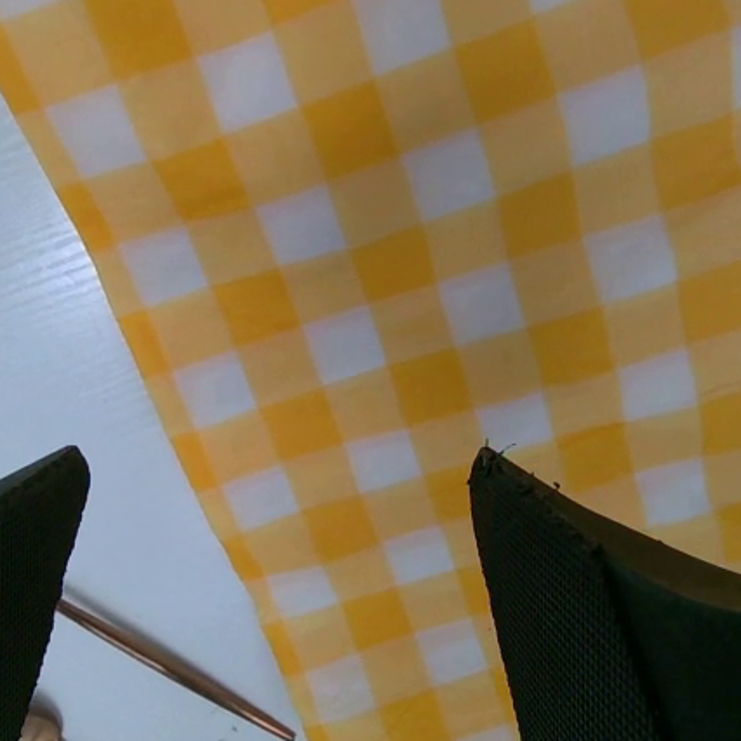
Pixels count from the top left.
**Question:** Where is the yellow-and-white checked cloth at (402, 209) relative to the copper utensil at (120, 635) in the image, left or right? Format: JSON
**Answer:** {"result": "right"}

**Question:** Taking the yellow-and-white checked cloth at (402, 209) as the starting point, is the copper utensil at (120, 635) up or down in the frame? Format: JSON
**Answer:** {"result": "down"}

